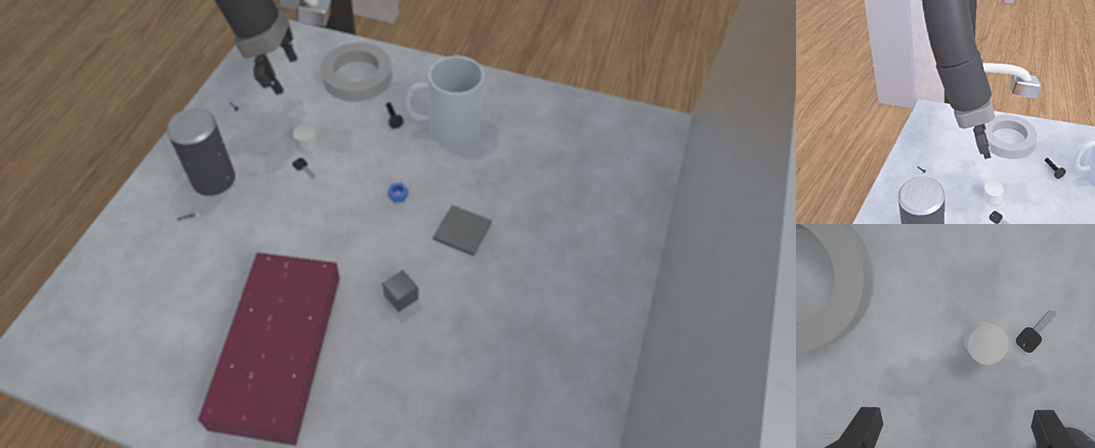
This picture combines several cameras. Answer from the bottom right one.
Gripper aimed at the key, within 3 centimetres? True or false?
Answer: False
How far is the cap laterally from where the fingertips are (cm)?
Answer: Right by 2.3 centimetres
How far in front of the end effector tip, along its axis, is the key (cm)?
Answer: 11.3 centimetres
